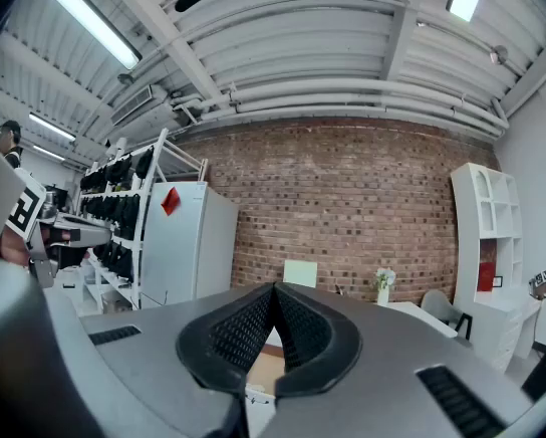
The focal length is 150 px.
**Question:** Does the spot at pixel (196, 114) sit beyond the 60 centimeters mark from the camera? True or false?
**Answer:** true

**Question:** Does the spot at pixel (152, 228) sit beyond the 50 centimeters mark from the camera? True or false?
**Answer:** true

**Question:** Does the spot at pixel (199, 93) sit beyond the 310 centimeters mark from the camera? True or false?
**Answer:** false

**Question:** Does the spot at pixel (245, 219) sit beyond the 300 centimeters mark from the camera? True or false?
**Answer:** false

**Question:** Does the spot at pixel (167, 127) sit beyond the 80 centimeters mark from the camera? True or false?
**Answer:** true

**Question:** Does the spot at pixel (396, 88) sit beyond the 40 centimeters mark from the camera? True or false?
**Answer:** true

